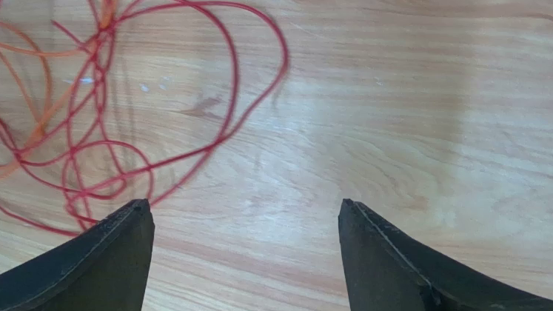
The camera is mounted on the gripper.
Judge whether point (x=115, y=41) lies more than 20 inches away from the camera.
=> no
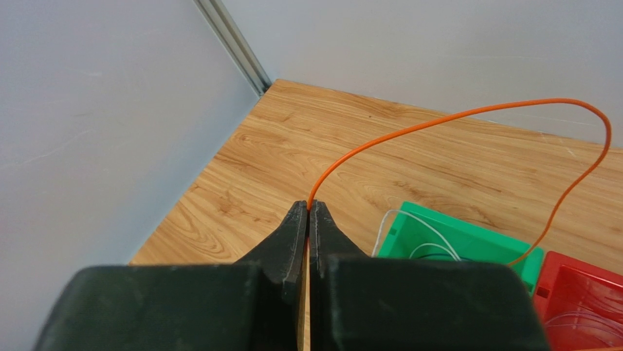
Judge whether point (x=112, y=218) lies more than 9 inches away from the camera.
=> yes
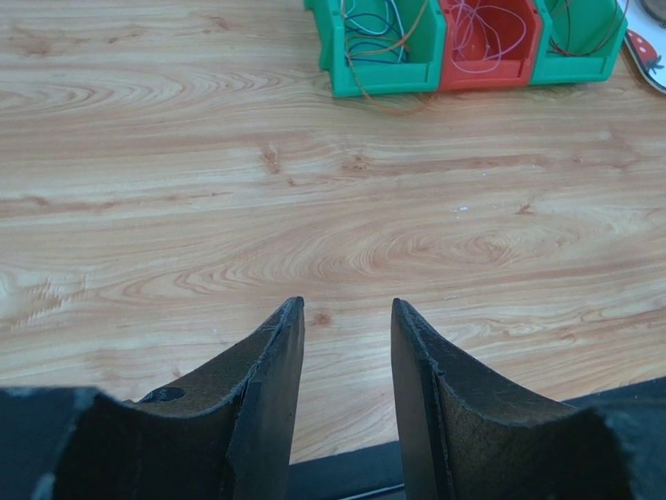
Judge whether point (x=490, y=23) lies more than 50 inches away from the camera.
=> no
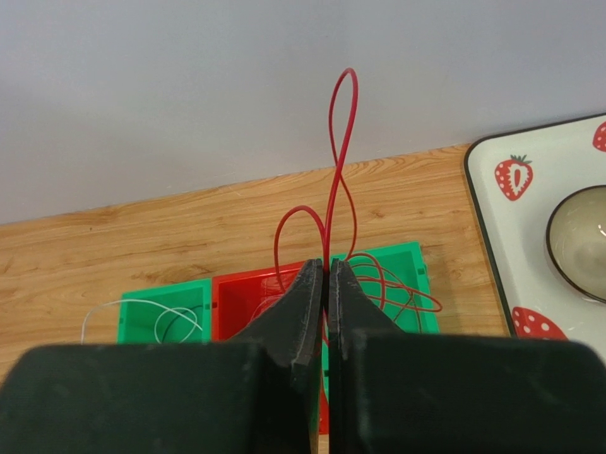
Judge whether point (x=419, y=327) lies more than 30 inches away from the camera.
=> no
